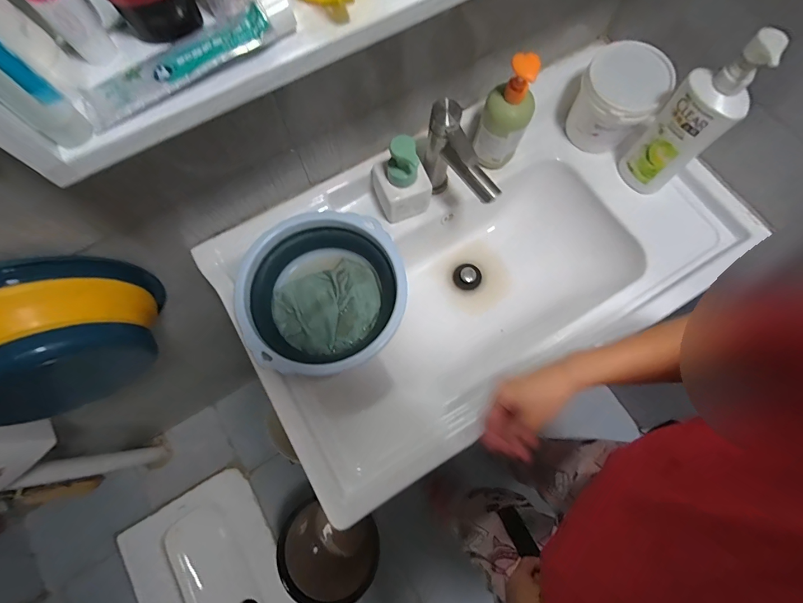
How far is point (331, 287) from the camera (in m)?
0.512
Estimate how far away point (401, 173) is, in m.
0.536
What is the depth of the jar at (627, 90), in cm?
62.4
